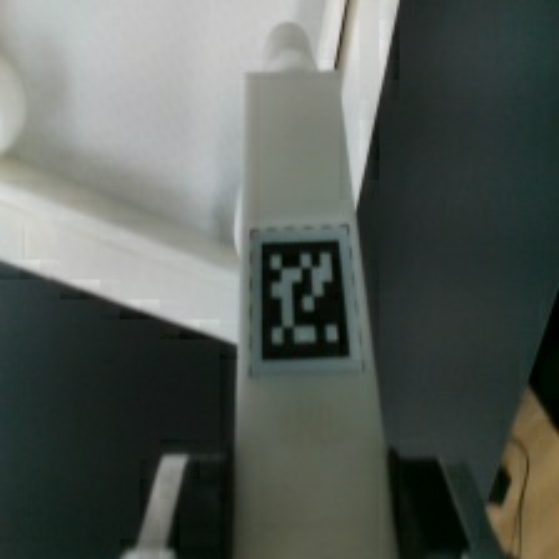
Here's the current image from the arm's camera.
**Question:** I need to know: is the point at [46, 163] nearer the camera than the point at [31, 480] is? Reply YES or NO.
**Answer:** YES

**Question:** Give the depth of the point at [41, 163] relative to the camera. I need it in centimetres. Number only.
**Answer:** 23.5

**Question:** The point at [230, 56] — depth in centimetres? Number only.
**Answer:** 23.1

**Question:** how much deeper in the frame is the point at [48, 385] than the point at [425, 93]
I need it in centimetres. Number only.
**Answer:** 3.8

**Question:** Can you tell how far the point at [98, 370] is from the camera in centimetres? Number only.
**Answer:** 28.1

